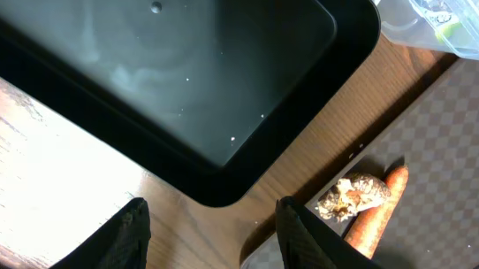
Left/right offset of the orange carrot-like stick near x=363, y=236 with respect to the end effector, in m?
Best guess: 0.145 m right.
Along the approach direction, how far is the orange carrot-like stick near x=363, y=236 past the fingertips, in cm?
Approx. 12.2 cm.
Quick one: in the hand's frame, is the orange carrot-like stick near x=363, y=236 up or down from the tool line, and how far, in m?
You'd move 0.158 m down.
